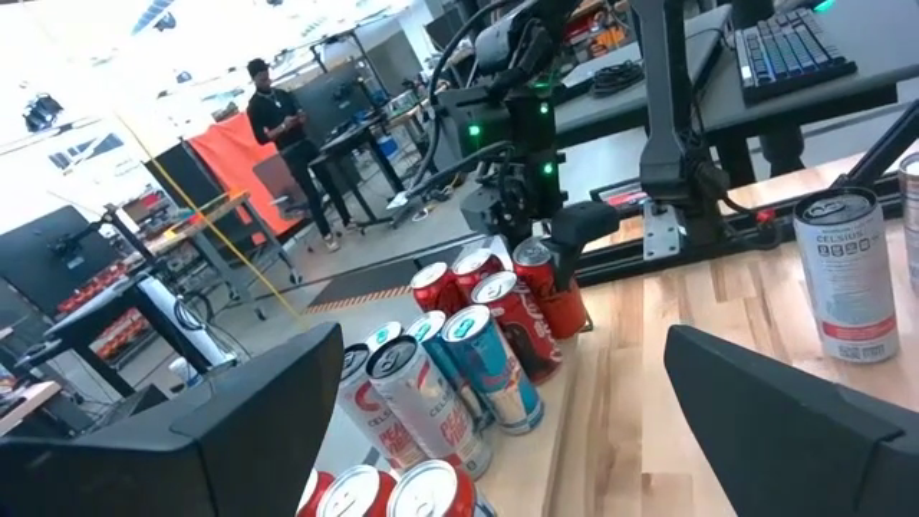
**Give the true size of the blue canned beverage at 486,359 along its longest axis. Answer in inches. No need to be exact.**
6 inches.

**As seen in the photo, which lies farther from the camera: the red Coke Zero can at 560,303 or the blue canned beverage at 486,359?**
The red Coke Zero can.

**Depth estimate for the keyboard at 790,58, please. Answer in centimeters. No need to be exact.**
83 centimeters.

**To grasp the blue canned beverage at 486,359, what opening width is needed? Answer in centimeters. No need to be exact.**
5 centimeters.

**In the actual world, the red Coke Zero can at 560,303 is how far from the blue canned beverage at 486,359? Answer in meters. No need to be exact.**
0.14 meters.

